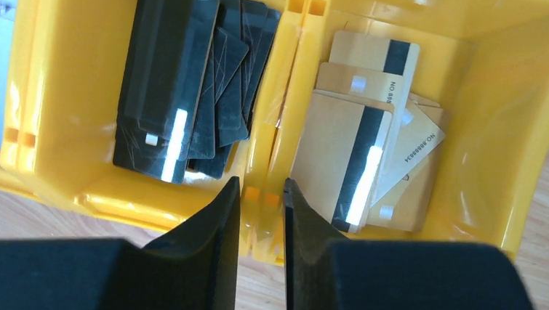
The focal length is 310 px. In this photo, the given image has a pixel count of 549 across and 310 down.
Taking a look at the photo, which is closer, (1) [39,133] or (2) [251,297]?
(1) [39,133]

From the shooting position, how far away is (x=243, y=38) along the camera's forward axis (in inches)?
7.77

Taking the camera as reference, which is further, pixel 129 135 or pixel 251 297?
pixel 251 297

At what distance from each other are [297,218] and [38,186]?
5.88 inches

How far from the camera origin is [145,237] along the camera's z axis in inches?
9.43

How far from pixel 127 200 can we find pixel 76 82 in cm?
7.3

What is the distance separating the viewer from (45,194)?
176 millimetres

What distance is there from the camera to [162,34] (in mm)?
198

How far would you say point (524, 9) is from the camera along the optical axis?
143mm

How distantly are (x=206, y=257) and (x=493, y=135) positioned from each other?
16.4 centimetres

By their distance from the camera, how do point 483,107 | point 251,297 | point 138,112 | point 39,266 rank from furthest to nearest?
1. point 251,297
2. point 138,112
3. point 483,107
4. point 39,266

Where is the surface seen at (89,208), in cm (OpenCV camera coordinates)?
(-11.0, 3.2, 18.7)

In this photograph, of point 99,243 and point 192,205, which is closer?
point 99,243

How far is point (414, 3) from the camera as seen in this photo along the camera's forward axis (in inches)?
6.54

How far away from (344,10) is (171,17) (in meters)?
0.11

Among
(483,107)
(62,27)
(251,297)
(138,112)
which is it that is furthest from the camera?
(251,297)

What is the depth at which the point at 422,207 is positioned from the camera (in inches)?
8.39

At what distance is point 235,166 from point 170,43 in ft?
0.30

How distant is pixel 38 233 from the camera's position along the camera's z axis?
0.807ft

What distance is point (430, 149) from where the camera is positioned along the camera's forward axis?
0.667 ft

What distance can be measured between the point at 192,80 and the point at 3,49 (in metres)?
0.13

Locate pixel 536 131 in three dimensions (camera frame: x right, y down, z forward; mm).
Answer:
(117, -11, 137)

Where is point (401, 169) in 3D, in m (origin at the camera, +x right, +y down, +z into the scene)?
(0.084, 0.010, 0.206)
